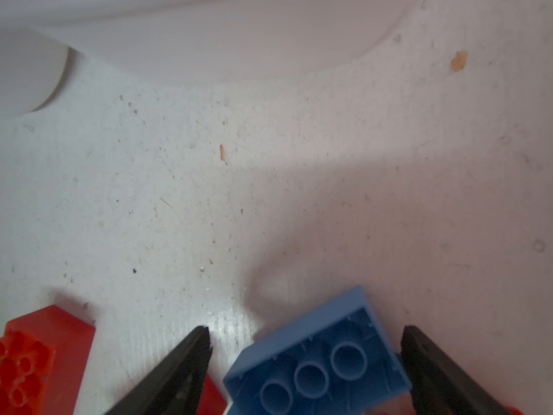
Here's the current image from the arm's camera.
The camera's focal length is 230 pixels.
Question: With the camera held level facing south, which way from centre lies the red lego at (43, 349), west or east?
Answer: east

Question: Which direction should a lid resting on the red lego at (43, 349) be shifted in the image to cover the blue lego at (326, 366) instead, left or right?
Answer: right

